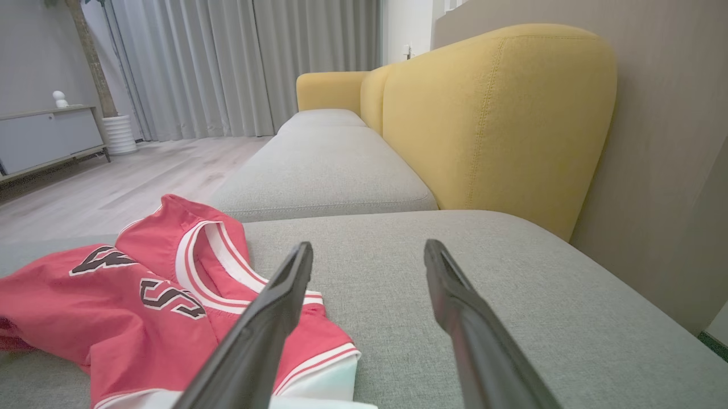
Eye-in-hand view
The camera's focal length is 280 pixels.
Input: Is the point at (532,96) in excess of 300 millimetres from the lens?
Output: Yes
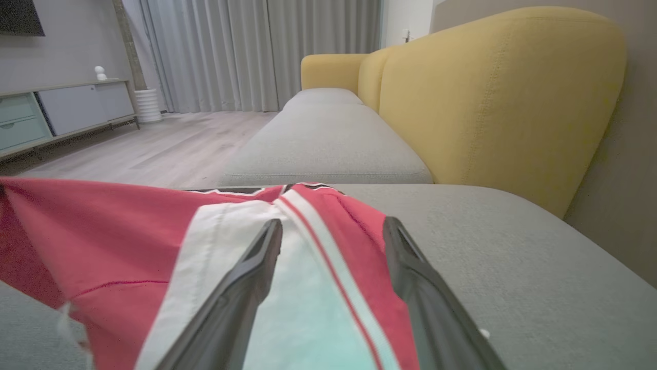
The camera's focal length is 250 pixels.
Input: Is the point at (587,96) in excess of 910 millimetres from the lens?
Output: No
